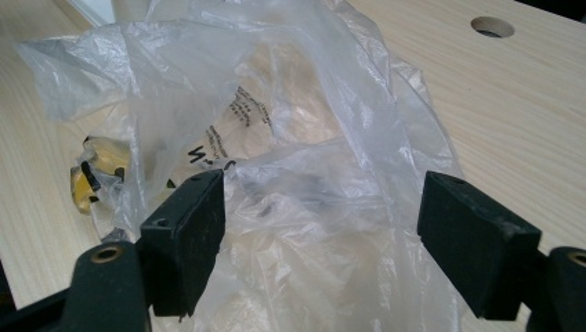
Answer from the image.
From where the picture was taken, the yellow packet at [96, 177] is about 181 mm away.
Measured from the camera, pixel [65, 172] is 243 mm away.
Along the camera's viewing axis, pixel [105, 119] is 261 mm out.
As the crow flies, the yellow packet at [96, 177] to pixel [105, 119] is 103 mm.
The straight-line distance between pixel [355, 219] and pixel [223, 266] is 93 mm.
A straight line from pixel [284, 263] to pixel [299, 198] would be 45 mm long.
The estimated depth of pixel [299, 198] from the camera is 212 mm.
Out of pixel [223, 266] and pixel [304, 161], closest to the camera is pixel [223, 266].
